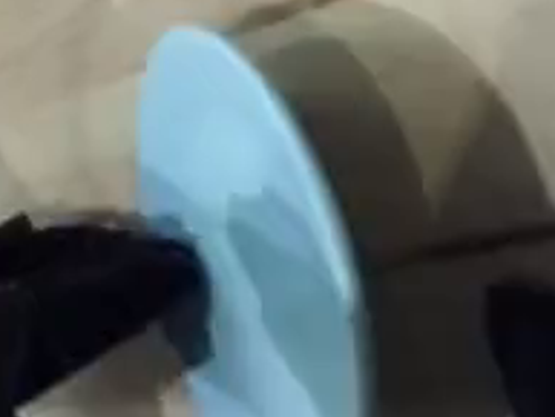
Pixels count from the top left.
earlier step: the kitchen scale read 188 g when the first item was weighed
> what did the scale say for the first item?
it read 188 g.
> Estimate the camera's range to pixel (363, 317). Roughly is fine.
Estimated at 18 centimetres.
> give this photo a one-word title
tilted
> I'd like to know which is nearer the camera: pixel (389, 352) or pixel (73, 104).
Looks like pixel (389, 352).
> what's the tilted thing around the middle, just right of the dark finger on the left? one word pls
plate
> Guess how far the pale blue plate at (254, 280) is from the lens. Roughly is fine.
Looks like 24 centimetres.
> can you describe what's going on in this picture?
a light blue plate is tipped up on its edge, with a dark gripper finger against it on the left and another dark shape at the right edge. behind it is a beige background with a darker brownish curved area to the right. the whole shot is pretty blurry.
